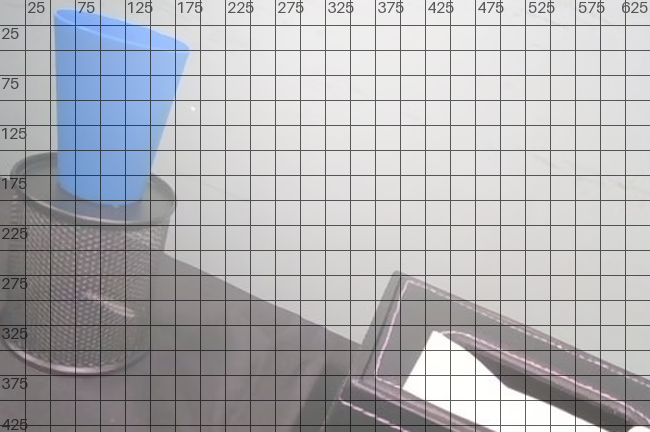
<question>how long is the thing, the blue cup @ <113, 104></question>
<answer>9.3cm, roughly.</answer>
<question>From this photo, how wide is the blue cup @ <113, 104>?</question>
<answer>I'd put it at 5.0cm.</answer>
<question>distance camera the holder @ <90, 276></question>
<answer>Looks like 27.1cm.</answer>
